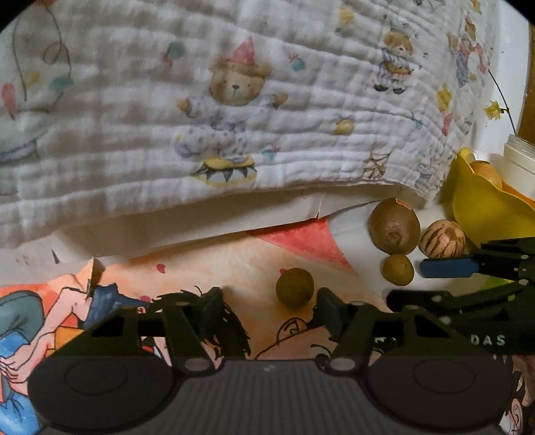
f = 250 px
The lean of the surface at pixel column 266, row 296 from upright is 90 deg.
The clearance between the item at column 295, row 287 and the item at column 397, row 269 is 7.6 cm.
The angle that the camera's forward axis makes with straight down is 51 deg.
